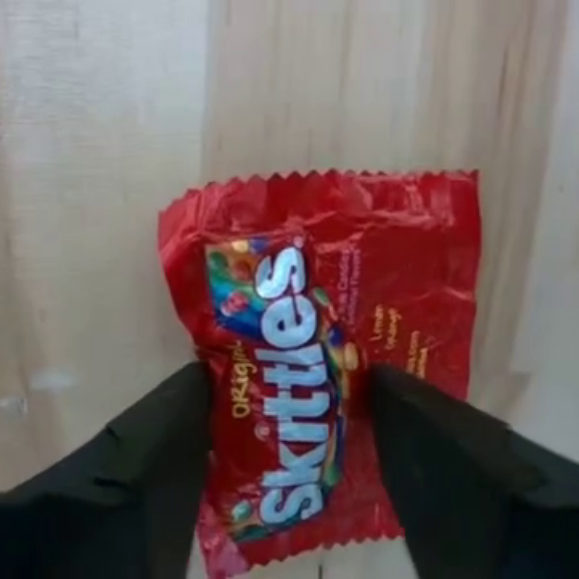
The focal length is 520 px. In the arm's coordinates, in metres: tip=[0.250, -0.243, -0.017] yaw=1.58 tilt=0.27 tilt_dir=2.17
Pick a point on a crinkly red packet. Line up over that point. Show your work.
Crinkly red packet: pixel (322, 259)
Spot straight below the gripper: (290, 385)
Error right in the picture ≈ -0.002 m
Error up in the picture ≈ 0.030 m
Picture right, in the arm's axes = (cos(yaw), sin(yaw)) = (cos(1.58), sin(1.58)) = (-0.009, 1.000)
Picture up, in the arm's axes = (-sin(yaw), cos(yaw)) = (-1.000, -0.009)
Move = error right × picture right + error up × picture up = -0.002 × (-0.009, 1.000) + 0.030 × (-1.000, -0.009) = (-0.030, -0.002) m
Goal = tip + move = (0.250, -0.243) + (-0.030, -0.002) = (0.220, -0.245) m
Distance to move = √((-0.030)² + (-0.002)²) = 0.030 m
Already lined up (within 0.02 m)? 0.030 ≥ 0.02, so no
